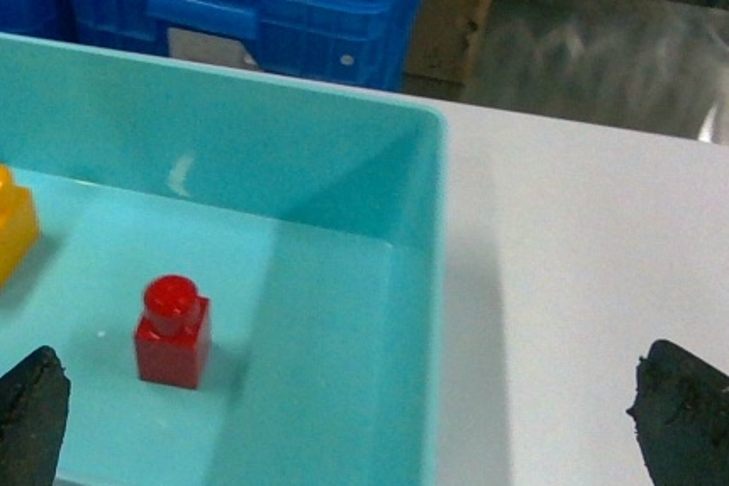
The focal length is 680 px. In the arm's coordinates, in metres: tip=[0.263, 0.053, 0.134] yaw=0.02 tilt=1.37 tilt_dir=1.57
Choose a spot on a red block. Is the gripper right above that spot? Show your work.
Red block: pixel (173, 334)
Where the gripper would land: below the image
Error right in the image ~ -0.048 m
Error up in the image ~ 0.139 m
Image right, in the arm's axes = (cos(yaw), sin(yaw)) = (cos(0.02), sin(0.02)) = (1.000, 0.020)
Image up, in the arm's axes = (-sin(yaw), cos(yaw)) = (-0.020, 1.000)
Move = error right * image right + error up * image up = -0.048 * (1.000, 0.020) + 0.139 * (-0.020, 1.000) = (-0.051, 0.138) m
New position = tip + move = (0.263, 0.053) + (-0.051, 0.138) = (0.212, 0.191) m
Length of the move = sqrt((-0.051)**2 + 0.138**2) = 0.147 m
Lined up (within 0.02 m)? 0.147 >= 0.02, so no
